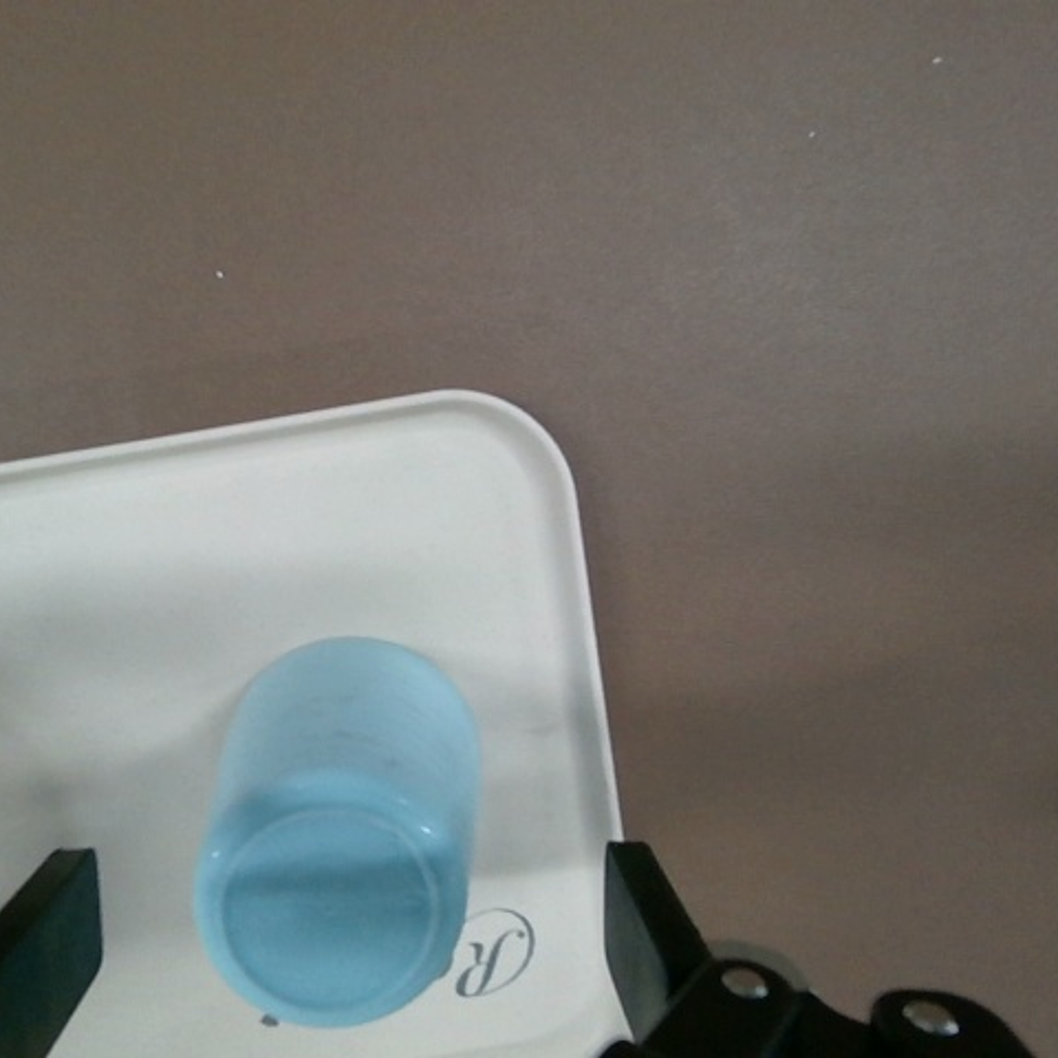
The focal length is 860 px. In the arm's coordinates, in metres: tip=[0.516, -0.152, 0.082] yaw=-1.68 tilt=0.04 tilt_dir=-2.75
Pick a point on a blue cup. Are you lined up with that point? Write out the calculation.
Blue cup: at (344, 834)
Going straight down, the gripper lands at: (356, 859)
Error right in the picture ≈ -0.003 m
Error up in the picture ≈ 0.005 m
Picture right, in the arm's axes = (cos(yaw), sin(yaw)) = (cos(-1.68), sin(-1.68)) = (-0.109, -0.994)
Picture up, in the arm's axes = (-sin(yaw), cos(yaw)) = (0.994, -0.109)
Move = error right × picture right + error up × picture up = -0.003 × (-0.109, -0.994) + 0.005 × (0.994, -0.109) = (0.005, 0.002) m
Goal = tip + move = (0.516, -0.152) + (0.005, 0.002) = (0.521, -0.150) m
Distance to move = √(0.005² + 0.002²) = 0.005 m
Lined up (within 0.02 m)? 0.005 < 0.02, so yes
